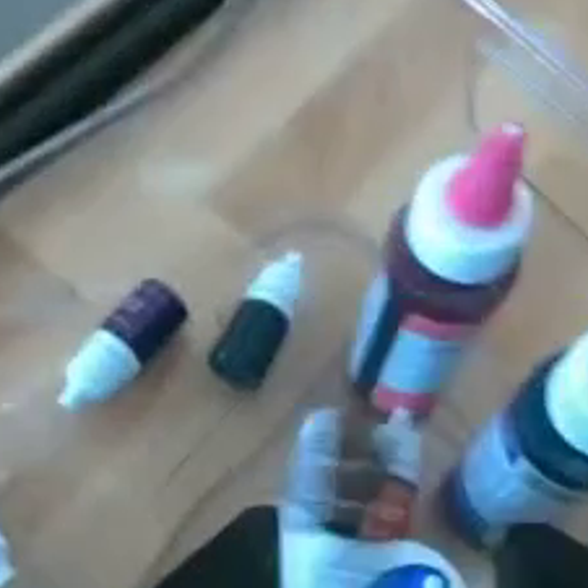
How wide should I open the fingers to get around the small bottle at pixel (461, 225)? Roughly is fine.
About 3 centimetres.

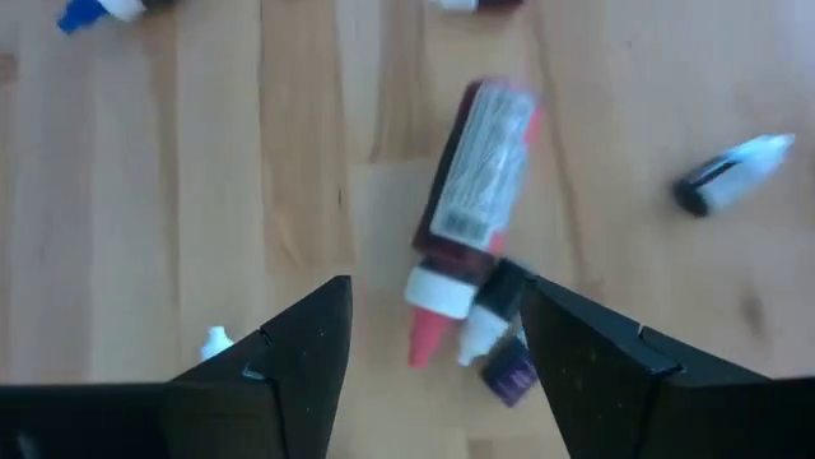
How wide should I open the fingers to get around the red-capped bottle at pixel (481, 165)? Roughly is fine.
About 3 centimetres.

